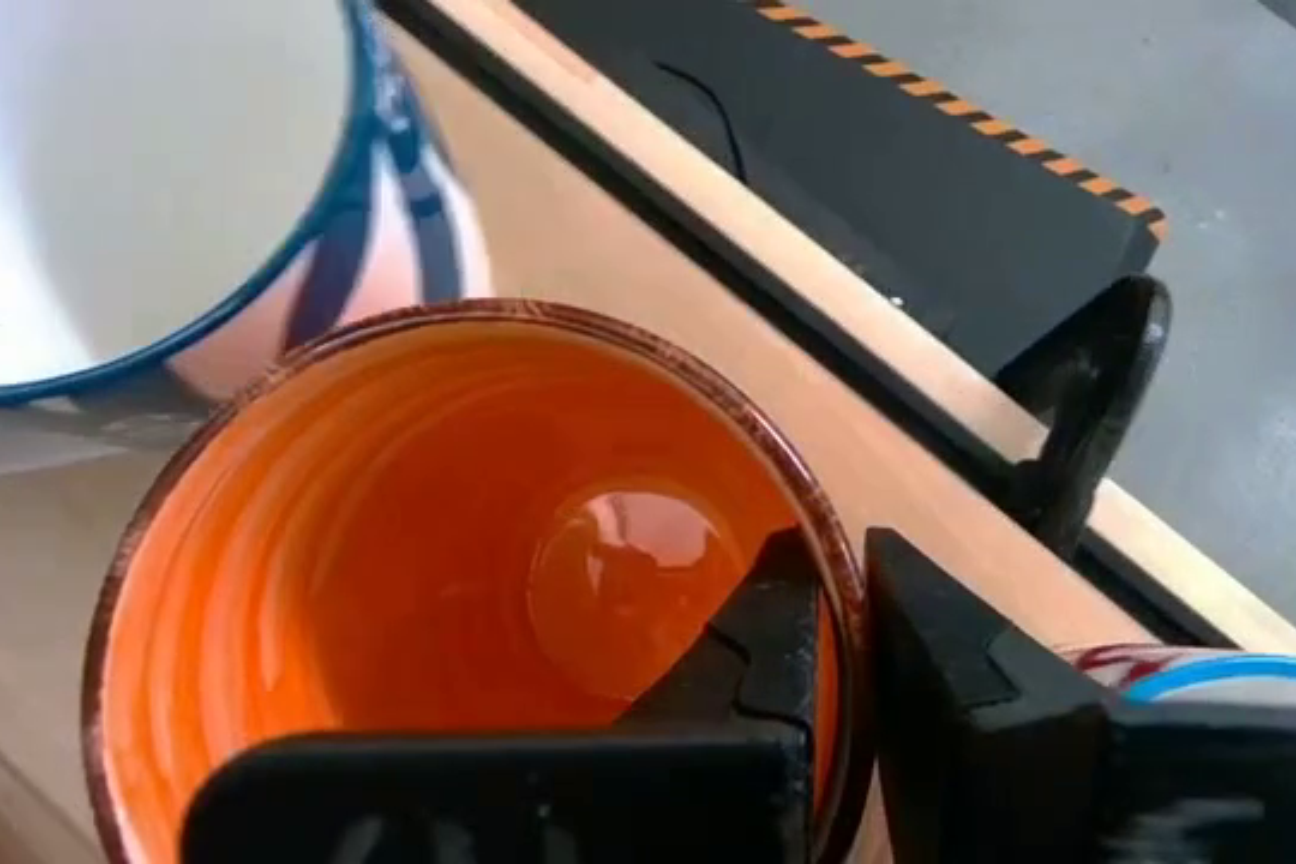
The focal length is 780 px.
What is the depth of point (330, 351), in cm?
9.2
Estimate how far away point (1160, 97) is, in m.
1.246
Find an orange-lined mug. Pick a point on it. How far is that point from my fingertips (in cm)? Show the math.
Where the fingertips would meet: pixel (837, 566), depth: about 10.9 cm
Orange-lined mug: pixel (445, 538), depth: about 12.8 cm
Forward = object depth - fingertip depth = 12.8 - 10.9 = 1.9 cm
Right of the fingertips: about -6.3 cm
Down from the fingertips: about -0.1 cm
Total distance = sqrt(forward^2 + right^2 + down^2) = sqrt(1.9^2 + (-6.3)^2 + (-0.1)^2) = 6.6 cm
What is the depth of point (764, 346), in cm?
20.9
